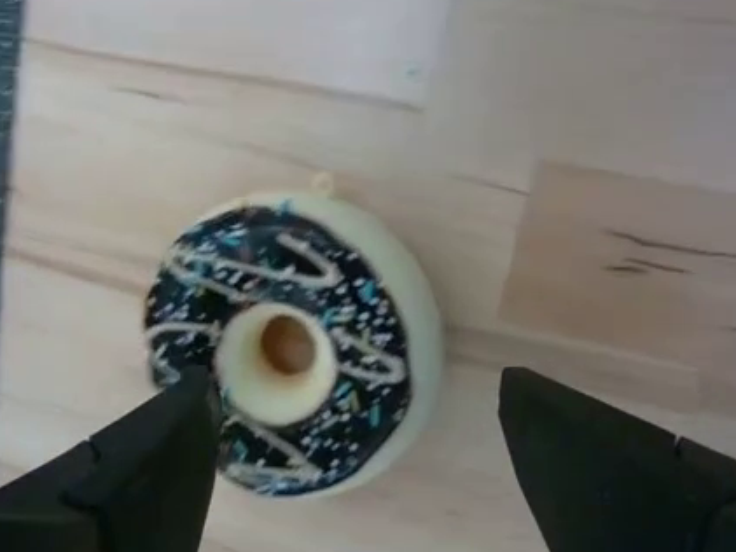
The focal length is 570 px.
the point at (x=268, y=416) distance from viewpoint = 0.144 m.
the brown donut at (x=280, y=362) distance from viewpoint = 0.148 m.
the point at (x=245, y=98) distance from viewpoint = 0.164 m.
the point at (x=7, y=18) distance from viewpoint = 0.174 m.
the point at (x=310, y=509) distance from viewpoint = 0.175 m.
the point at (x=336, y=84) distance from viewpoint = 0.159 m.
